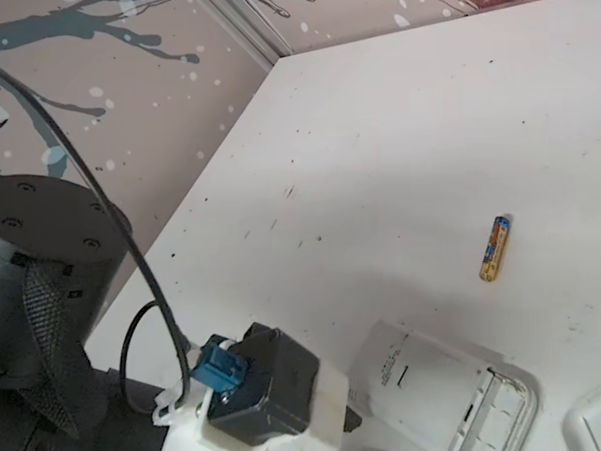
Input: What distance is pixel column 278, row 112 from the camera at? A rough figure will do. Answer in a sentence.
Output: The picture puts pixel column 278, row 112 at a depth of 30 inches.
Input: From where this photo was taken, how far away is pixel column 326, row 72? A rough figure will do. Answer in a sentence.
Output: From where the picture was taken, pixel column 326, row 72 is about 29 inches away.
Input: camera to pixel column 261, row 134 distance pls
A rough figure will do. Answer in a sentence.
Output: Along the camera's viewing axis, pixel column 261, row 134 is 30 inches out.
Input: Pixel column 61, row 24 is how far from the camera? A rough figure will do. Answer in a sentence.
Output: The camera sees pixel column 61, row 24 at a depth of 31 inches.
Input: At what distance from the camera does pixel column 555, row 381 appear? A rough figure will do. Answer in a sentence.
Output: Measured from the camera, pixel column 555, row 381 is 12 inches away.
Input: Tell me how far it is between pixel column 326, row 72 and pixel column 261, row 134. A rough figure will do. Answer in a sentence.
Output: The Euclidean distance from pixel column 326, row 72 to pixel column 261, row 134 measures 4 inches.
